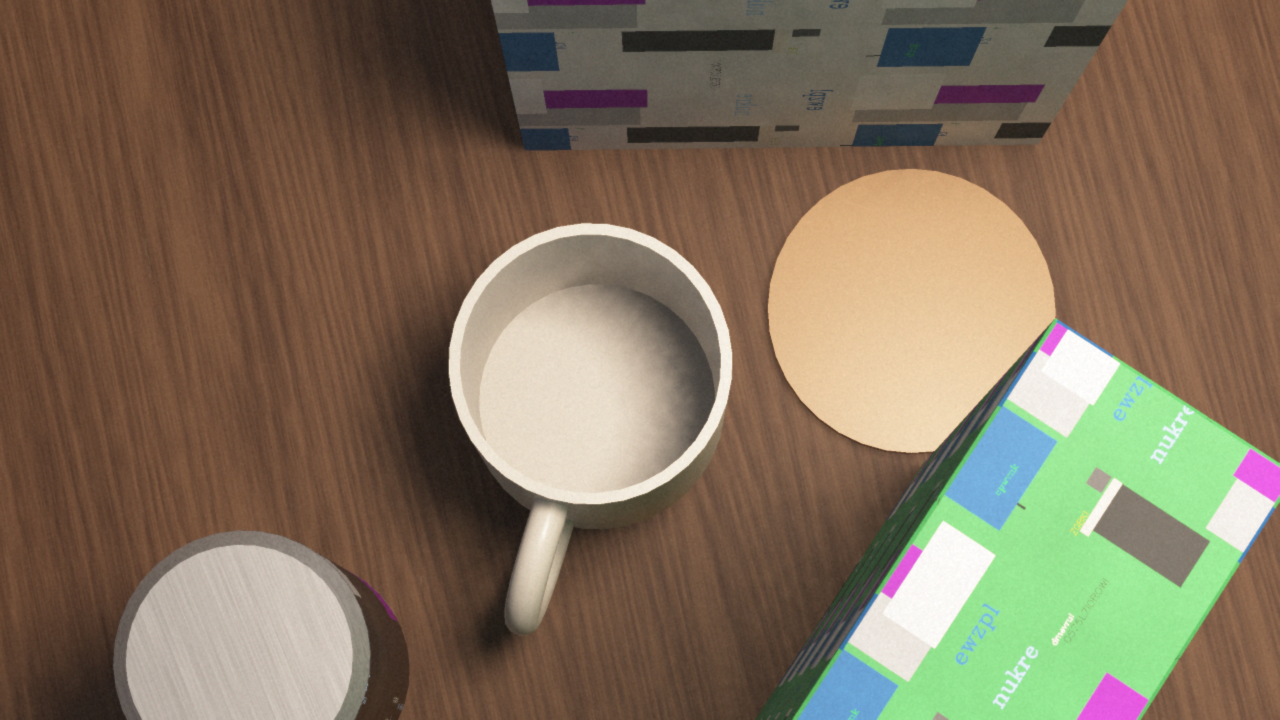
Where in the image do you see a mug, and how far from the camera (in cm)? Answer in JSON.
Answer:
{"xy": [588, 388], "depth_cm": 84.0}

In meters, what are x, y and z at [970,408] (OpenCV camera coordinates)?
(0.099, 0.015, 0.838)

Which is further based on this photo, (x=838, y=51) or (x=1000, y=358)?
(x=1000, y=358)

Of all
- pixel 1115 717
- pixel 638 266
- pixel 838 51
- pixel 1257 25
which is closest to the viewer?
pixel 1115 717

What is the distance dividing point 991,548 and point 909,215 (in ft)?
1.006

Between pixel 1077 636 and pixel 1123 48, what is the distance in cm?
34.9

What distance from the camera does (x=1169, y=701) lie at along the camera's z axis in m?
0.829

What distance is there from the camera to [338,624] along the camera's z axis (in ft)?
2.338

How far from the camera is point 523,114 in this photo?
0.805 meters

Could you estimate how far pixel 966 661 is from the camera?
1.797ft

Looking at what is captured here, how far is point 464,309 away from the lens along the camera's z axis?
0.760m

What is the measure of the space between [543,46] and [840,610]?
166 millimetres

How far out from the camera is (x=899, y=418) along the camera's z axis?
838 millimetres

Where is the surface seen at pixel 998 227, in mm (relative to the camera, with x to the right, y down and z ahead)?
(109, -40, 845)

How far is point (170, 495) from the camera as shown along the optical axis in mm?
840

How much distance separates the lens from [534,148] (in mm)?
850

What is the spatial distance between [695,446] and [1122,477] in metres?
0.217

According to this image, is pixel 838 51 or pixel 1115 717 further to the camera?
pixel 838 51
